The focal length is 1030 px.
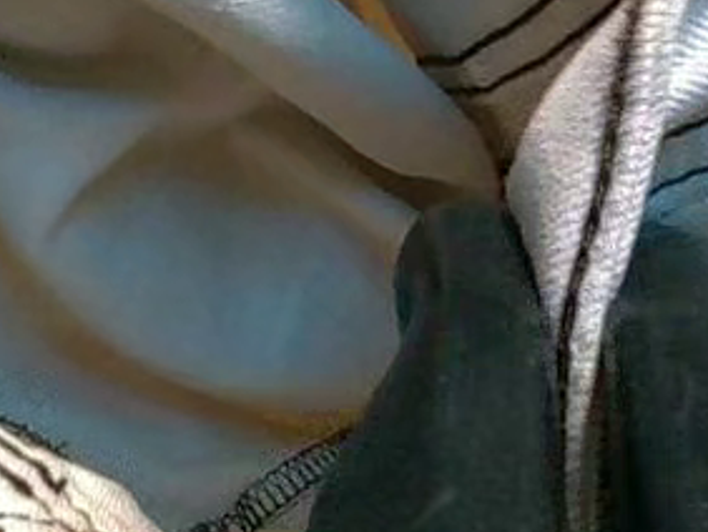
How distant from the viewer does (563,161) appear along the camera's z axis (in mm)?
74

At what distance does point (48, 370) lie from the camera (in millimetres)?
129

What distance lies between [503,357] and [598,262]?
0.43 inches

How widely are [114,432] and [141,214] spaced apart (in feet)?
0.092

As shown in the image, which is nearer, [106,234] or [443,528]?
[443,528]

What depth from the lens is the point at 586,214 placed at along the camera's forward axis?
2.86 inches

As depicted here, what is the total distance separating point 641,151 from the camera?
0.236ft

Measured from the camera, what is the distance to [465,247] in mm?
76

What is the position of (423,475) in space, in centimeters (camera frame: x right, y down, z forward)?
(0.4, 1.2, 6.2)

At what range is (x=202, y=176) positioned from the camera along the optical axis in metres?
0.119

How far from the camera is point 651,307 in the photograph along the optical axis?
70 mm

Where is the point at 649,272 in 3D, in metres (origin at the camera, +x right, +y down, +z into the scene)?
(0.021, 0.001, 0.073)

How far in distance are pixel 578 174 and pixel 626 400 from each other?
0.055 feet

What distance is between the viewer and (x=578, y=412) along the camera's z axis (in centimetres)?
7.1

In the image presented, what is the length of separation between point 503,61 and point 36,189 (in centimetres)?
5.4

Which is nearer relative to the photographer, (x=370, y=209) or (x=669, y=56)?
(x=669, y=56)

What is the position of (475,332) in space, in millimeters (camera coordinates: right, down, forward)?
(8, 4, 69)

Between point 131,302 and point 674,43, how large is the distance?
0.241 feet

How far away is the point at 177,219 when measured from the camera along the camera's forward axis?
0.121 meters

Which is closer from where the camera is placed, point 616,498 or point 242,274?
point 616,498
